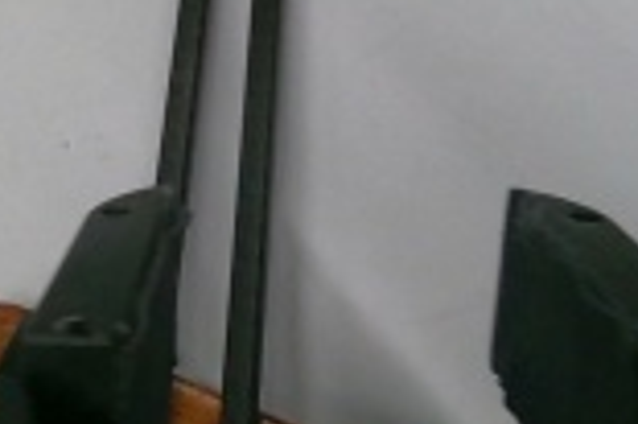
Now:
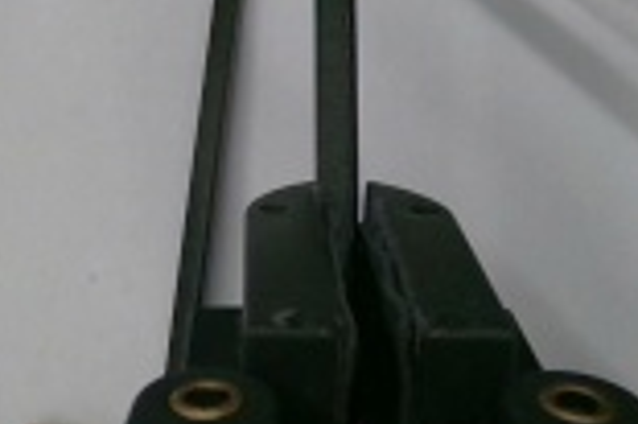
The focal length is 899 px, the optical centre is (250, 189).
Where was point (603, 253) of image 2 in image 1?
[629, 116]
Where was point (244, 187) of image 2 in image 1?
[234, 48]
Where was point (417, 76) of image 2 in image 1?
out of view
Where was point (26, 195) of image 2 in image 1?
out of view
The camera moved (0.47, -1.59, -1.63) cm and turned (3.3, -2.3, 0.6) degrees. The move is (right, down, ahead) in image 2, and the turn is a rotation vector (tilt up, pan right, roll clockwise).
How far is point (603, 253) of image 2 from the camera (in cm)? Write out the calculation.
Match in image 1: (629, 116)
Lens distortion: small
Without the rotation = (629, 116) rotated by (-3.3, 2.3, -0.6) degrees = (670, 163)
Parallax in y = 163 − 253 = -90 px
Pixels from centre = 163 − 189 = -26 px
Depth = (focal length × move down − pixels from centre × move ahead) ÷ parallax = (899 × (-1.59) − (-26) × (-1.63)) ÷ (-90) = (-1429.41 − 42.38) ÷ (-90) = -1471.79 ÷ (-90) = 16.4 cm
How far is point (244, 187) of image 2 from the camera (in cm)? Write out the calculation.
Match in image 1: (234, 48)
Lens distortion: small
Without the rotation = (234, 48) rotated by (-3.3, 2.3, -0.6) degrees = (269, 101)
Parallax in y = 101 − 187 = -86 px
Pixels from centre = 101 − 189 = -88 px
Depth = (focal length × move down − pixels from centre × move ahead) ÷ parallax = (899 × (-1.59) − (-88) × (-1.63)) ÷ (-86) = (-1429.41 − 143.44) ÷ (-86) = -1572.85 ÷ (-86) = 18.3 cm
